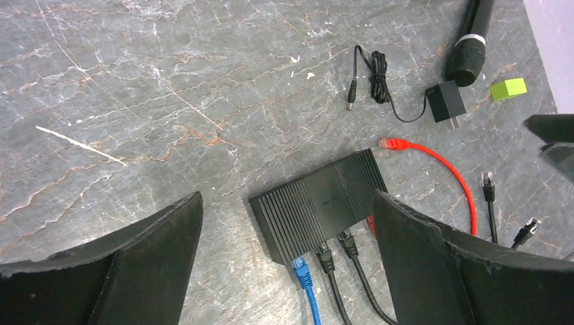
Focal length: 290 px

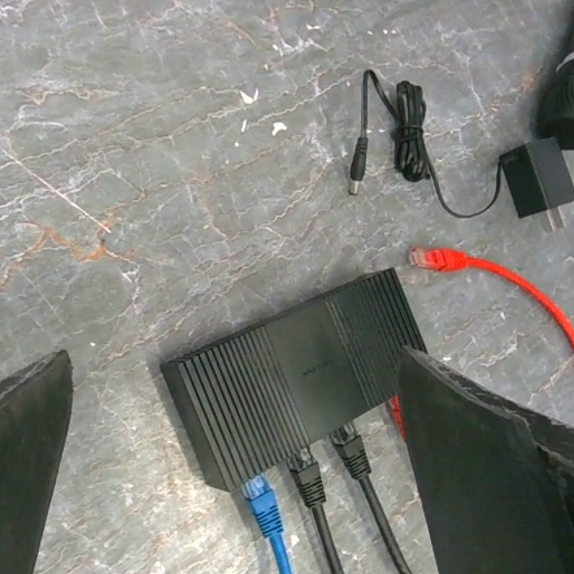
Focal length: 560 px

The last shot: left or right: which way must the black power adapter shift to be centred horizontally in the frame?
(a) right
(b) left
b
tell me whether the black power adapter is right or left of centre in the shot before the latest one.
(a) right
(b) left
a
